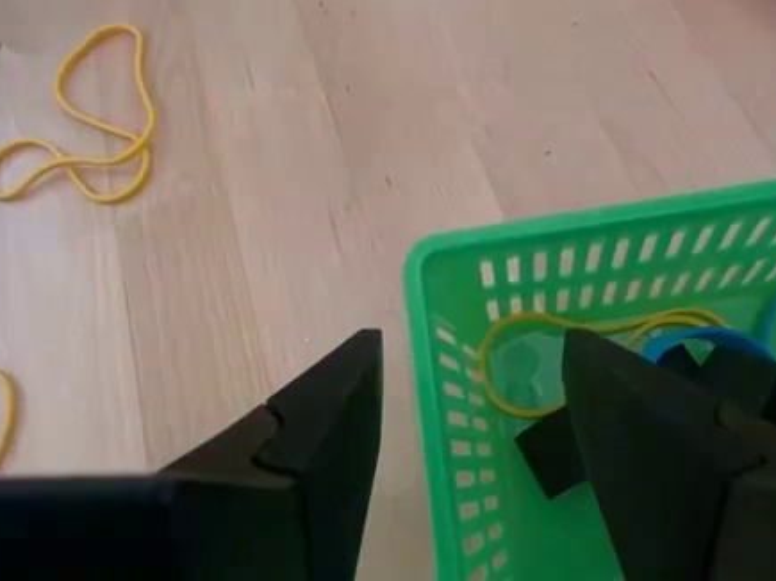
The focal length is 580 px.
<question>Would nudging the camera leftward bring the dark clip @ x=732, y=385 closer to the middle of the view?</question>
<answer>no</answer>
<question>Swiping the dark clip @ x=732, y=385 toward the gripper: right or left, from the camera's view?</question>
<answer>left</answer>
